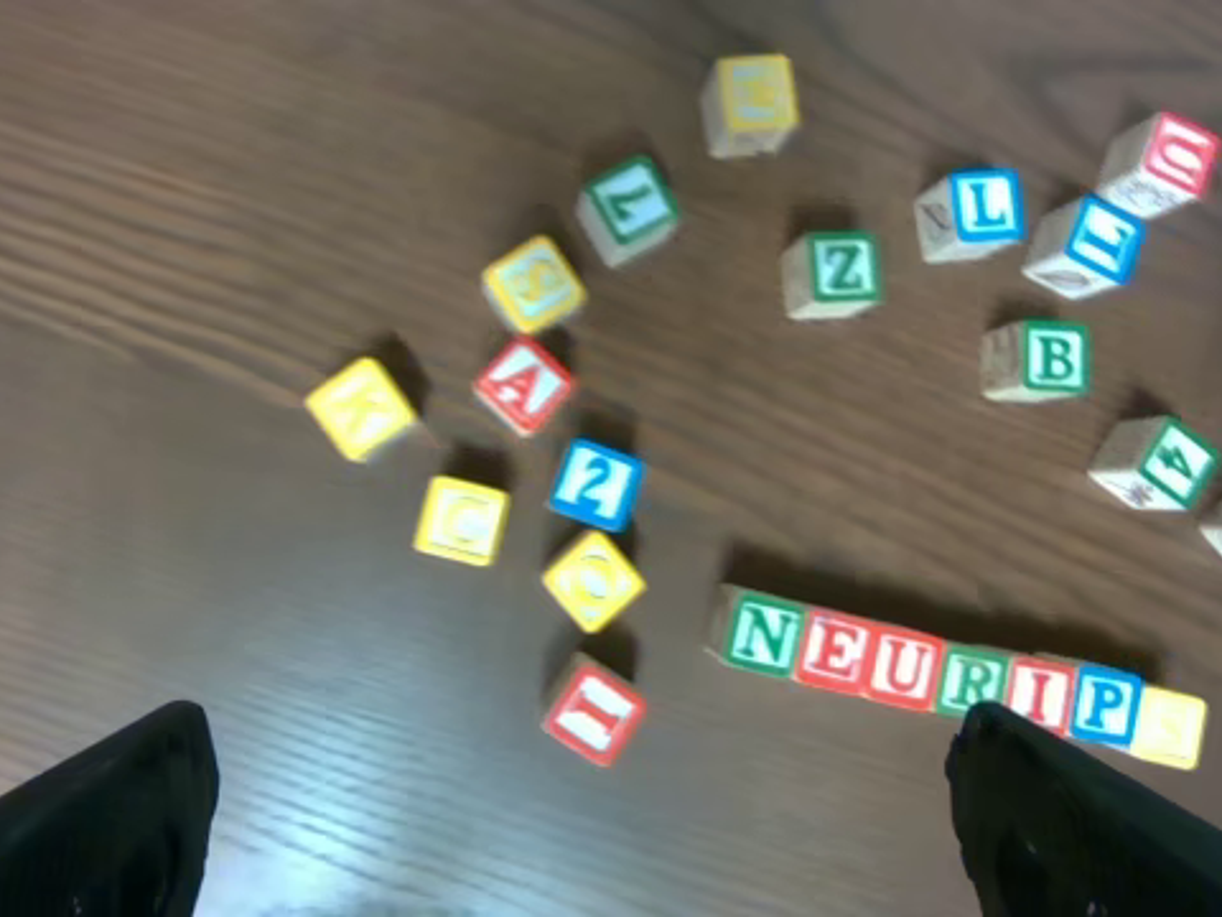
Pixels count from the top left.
If someone pokes the right side of the yellow block at (362, 411) from the camera's perspective, does it slide closer or farther with respect to the yellow cube at (596, 584)?
farther
Starting from the centre of the picture, which direction leads toward the yellow block at (362, 411), left or right?
left
